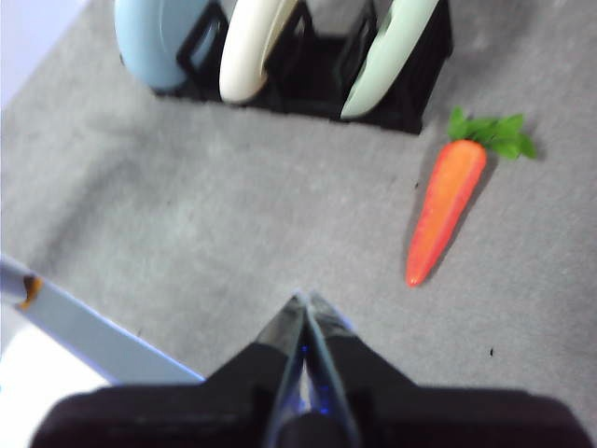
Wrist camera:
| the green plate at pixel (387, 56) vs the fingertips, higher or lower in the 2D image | higher |
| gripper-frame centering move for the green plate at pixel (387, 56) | 2.6 inches to the right / 2.9 inches up |
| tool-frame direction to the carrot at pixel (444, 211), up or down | down |
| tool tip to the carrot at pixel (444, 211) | 10.4 inches |
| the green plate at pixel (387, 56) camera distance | 13.1 inches |
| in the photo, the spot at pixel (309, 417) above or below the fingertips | below |
